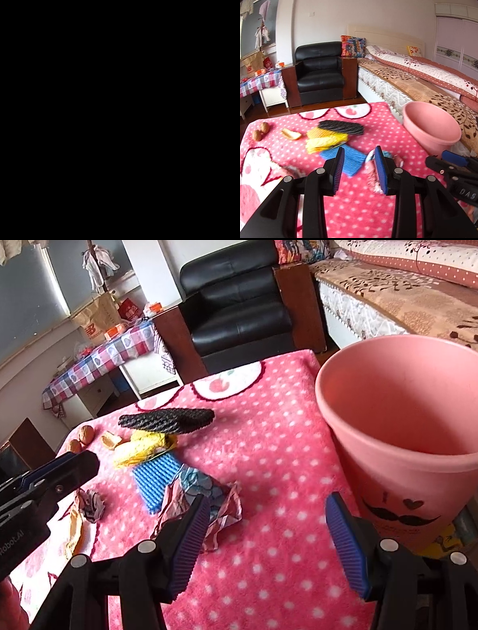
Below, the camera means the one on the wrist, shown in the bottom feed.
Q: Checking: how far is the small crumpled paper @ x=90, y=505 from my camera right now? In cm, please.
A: 26.0 centimetres
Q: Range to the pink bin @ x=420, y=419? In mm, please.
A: 297 millimetres
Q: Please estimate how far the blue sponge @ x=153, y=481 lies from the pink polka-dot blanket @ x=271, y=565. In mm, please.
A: 164 millimetres
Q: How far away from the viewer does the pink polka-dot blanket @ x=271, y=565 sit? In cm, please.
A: 15.5 centimetres
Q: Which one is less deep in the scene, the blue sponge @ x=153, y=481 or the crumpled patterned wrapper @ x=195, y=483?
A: The crumpled patterned wrapper
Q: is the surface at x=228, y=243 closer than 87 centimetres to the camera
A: Nope
